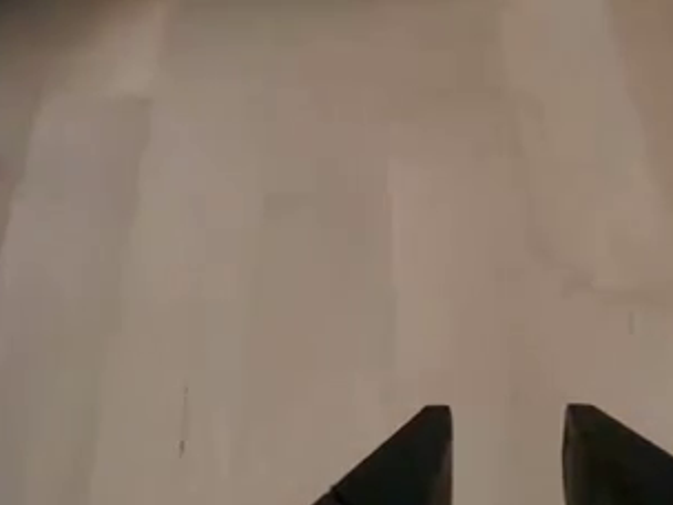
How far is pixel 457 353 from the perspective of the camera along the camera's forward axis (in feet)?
0.728

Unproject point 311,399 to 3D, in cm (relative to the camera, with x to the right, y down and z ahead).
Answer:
(-0.7, 4.6, 22.1)

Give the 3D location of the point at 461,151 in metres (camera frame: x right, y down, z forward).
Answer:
(0.047, -0.037, 0.265)

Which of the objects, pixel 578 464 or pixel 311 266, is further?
pixel 311 266

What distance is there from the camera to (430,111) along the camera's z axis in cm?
27.8

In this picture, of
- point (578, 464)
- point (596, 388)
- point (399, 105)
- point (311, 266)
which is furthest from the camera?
point (399, 105)

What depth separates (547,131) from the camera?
264 mm

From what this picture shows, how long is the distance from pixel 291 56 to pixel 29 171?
0.110 m

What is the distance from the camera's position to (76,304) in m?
0.252

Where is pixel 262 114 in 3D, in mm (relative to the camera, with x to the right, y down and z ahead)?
(-27, -53, 289)

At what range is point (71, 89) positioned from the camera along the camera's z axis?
12.23 inches

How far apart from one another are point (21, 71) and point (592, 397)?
263mm

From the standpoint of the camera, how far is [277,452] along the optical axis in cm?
21.3

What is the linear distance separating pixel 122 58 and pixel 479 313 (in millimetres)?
188

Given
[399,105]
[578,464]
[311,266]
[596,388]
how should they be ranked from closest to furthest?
1. [578,464]
2. [596,388]
3. [311,266]
4. [399,105]

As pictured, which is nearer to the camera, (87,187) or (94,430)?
(94,430)

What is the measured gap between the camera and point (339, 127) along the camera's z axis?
0.280 metres

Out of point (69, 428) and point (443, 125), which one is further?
point (443, 125)

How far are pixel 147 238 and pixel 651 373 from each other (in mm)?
177

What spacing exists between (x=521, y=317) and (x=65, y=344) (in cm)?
14.9

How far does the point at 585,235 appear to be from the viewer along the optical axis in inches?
9.36

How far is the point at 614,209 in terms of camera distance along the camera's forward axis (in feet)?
0.792

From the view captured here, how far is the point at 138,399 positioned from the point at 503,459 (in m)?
0.114
